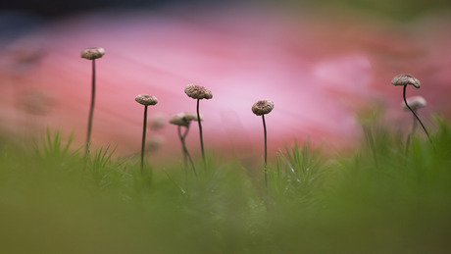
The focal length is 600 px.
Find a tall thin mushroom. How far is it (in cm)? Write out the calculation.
Position in the image: (92, 57)
Edge pixels: (85, 156), (93, 48)
Apparent span = sqrt((93 - 85)^2 + (156 - 48)^2) = 108 px
Physical span ≈ 4.0 cm
Depth = focal length * physical span / apparent span = 600 * 4.0 / 108 = 22.2 cm
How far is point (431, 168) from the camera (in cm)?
18.5
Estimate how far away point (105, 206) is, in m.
0.17
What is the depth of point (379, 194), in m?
0.18
